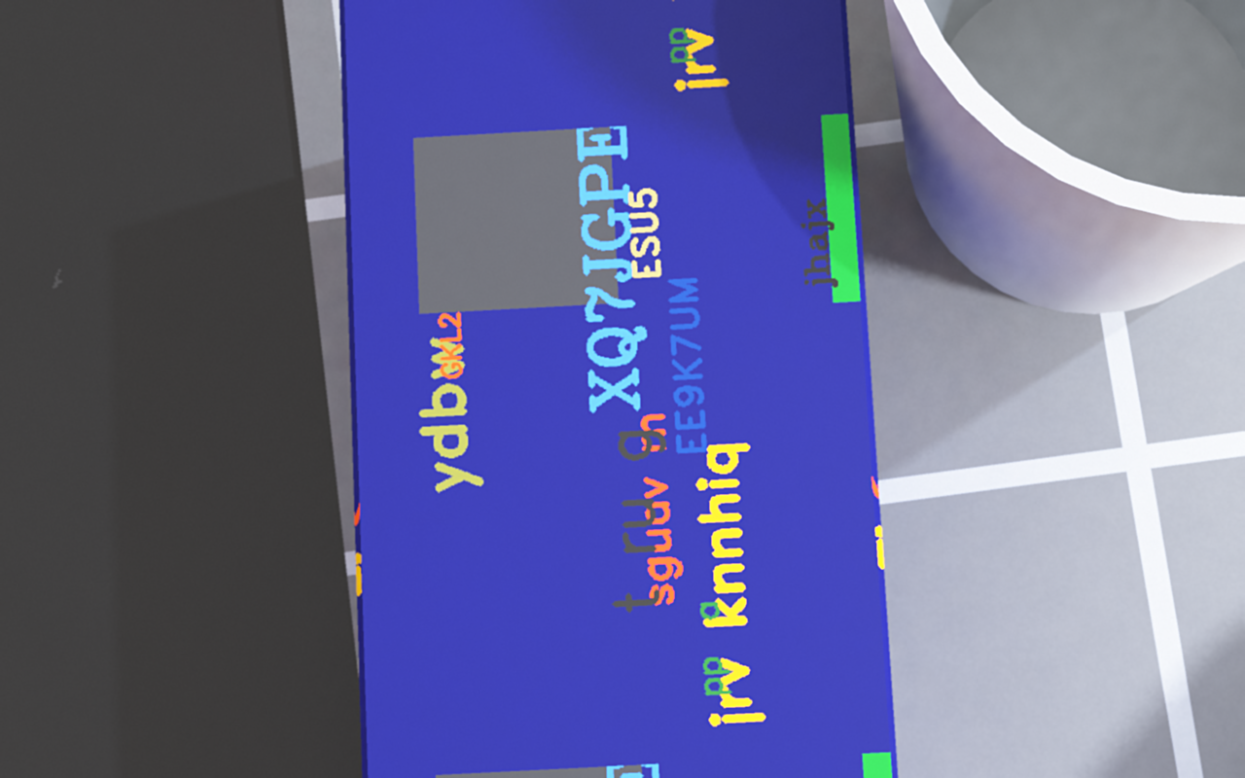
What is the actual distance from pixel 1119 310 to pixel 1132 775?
70mm

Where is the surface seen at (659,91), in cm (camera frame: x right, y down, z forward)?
(0.5, -3.8, 32.1)

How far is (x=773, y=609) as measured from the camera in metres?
0.31

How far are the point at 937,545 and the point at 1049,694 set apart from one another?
1.10 inches

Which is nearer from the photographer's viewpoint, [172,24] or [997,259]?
[997,259]

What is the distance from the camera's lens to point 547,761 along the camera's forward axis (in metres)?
0.31

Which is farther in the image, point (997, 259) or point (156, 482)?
point (156, 482)

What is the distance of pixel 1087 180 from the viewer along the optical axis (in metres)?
0.28

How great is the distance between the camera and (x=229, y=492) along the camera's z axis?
39.4 centimetres

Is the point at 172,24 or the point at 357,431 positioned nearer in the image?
the point at 357,431

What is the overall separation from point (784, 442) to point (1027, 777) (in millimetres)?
94

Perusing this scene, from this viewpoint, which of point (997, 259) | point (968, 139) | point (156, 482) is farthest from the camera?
point (156, 482)

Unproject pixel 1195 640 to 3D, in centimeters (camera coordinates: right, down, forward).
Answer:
(8.6, 3.8, 38.2)

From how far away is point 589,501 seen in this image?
312 millimetres

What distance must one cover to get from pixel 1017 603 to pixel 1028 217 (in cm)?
8.5

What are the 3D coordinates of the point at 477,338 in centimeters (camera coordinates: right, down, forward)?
(-1.8, -0.6, 31.6)

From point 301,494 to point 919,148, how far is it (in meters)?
0.11

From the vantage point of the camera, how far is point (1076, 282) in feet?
1.17

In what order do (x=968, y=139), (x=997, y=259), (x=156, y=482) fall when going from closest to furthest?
(x=968, y=139), (x=997, y=259), (x=156, y=482)

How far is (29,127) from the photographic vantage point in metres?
0.41

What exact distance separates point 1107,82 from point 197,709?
0.17 m

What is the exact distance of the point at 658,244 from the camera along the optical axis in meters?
0.32

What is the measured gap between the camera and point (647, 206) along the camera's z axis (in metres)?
0.32
